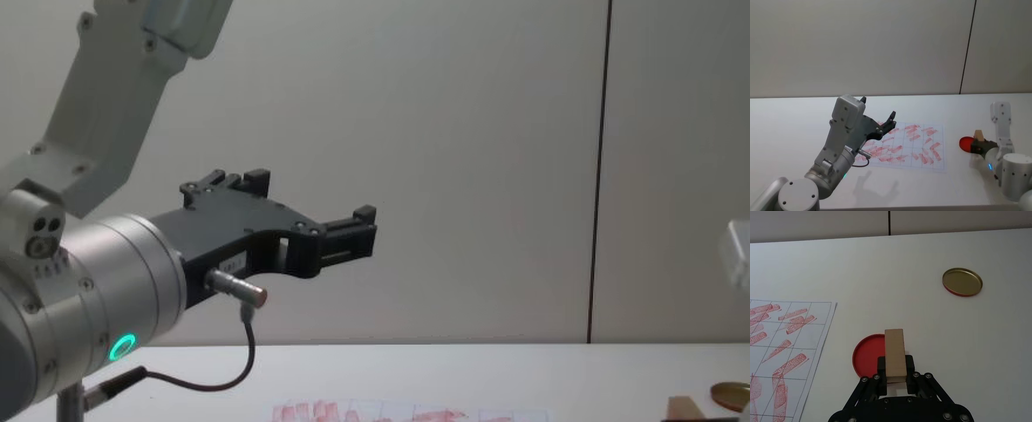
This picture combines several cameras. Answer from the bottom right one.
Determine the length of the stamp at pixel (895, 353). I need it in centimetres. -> 5.0 cm
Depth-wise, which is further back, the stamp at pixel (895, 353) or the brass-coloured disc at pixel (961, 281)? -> the brass-coloured disc
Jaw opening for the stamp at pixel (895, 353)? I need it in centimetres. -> 1.9 cm
